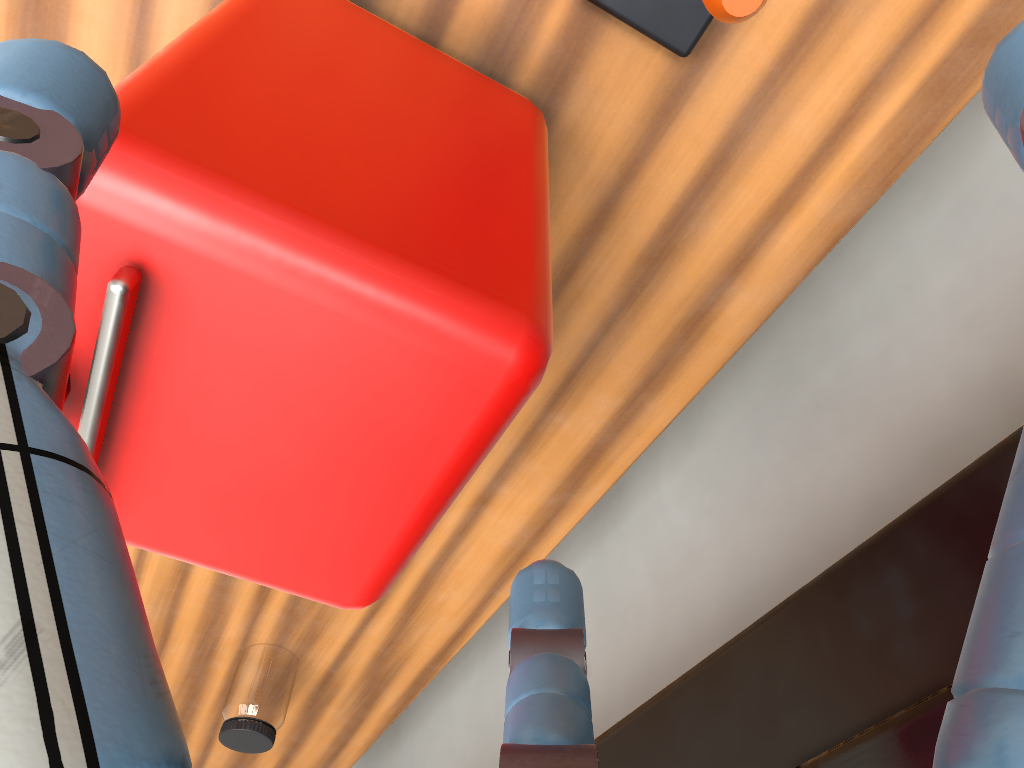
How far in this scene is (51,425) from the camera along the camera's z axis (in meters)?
0.065

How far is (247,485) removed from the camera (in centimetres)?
33.6

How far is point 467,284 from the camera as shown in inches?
11.39

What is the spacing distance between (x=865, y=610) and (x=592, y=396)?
1.065 ft

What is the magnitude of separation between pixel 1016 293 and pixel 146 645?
58.1 centimetres

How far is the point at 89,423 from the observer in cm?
29.2

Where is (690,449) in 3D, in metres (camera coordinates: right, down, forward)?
(0.191, 0.070, 0.794)

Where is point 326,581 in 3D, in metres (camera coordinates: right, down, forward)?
(-0.095, 0.102, 0.382)

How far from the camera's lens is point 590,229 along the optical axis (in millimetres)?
559

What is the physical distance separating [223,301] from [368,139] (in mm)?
109

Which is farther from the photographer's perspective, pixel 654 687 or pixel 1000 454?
pixel 654 687

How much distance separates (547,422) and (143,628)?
0.632 m

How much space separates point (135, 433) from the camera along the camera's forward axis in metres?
0.316

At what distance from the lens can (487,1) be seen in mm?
460

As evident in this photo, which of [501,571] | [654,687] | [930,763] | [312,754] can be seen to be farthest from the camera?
[312,754]

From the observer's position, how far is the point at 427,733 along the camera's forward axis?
1.172 meters

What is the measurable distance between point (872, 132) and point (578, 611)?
1.519 feet

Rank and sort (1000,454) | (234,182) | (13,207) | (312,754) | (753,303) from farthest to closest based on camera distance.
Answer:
(312,754) > (753,303) > (1000,454) > (234,182) > (13,207)

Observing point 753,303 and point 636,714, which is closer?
point 636,714

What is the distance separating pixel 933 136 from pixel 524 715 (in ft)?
1.700

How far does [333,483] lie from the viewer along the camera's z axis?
334mm

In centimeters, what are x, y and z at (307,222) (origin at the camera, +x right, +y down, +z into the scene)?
(-7.4, -5.8, 26.8)
